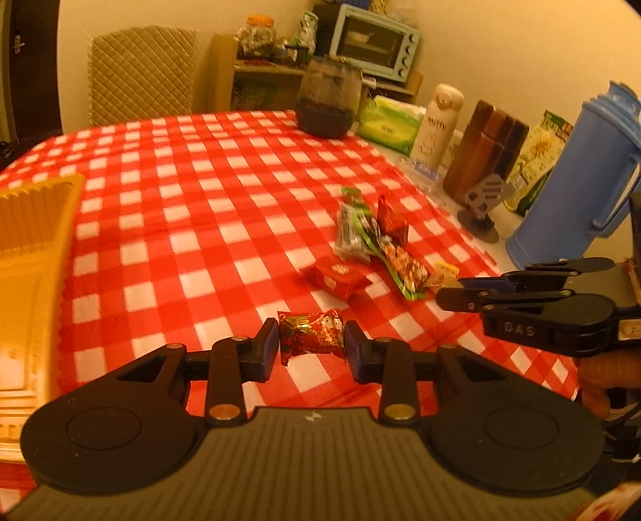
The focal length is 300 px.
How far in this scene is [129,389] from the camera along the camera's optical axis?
6.1cm

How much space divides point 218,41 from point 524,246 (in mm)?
1275

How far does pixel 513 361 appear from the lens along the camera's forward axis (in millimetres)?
262

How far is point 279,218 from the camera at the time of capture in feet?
1.163

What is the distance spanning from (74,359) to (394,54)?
1.538 meters

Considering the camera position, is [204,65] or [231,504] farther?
[204,65]

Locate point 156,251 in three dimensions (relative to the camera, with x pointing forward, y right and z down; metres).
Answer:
(0.275, -0.158, -0.001)

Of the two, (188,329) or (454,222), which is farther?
(454,222)

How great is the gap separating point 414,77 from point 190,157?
1295 millimetres

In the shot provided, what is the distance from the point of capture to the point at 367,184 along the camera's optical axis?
0.461 m

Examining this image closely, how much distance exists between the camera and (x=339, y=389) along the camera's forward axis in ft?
0.708

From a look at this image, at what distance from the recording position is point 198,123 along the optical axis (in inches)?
21.07

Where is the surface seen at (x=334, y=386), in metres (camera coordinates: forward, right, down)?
(0.217, 0.018, 0.105)

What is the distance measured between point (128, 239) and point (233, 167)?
0.671ft

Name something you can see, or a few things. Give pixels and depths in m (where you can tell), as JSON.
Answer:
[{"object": "red square packet", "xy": [339, 276], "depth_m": 0.270}, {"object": "red wrapped sweet", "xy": [311, 334], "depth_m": 0.142}, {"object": "orange ribbed tray", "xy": [28, 256]}]

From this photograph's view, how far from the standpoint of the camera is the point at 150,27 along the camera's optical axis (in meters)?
0.739

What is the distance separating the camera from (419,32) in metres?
1.078

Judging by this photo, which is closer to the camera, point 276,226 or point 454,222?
point 276,226
